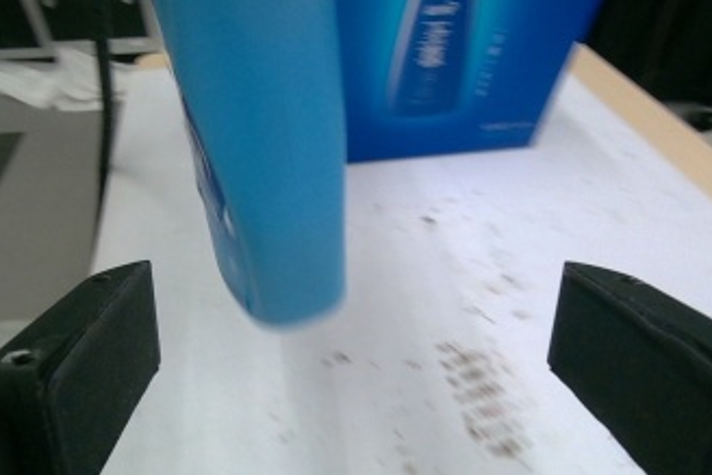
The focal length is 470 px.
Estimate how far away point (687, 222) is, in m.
0.375
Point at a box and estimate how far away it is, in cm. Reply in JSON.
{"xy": [452, 59], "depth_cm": 36.3}
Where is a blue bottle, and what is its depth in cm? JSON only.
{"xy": [250, 46], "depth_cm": 10.0}
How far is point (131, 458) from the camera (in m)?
0.251
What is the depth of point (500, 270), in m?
0.340
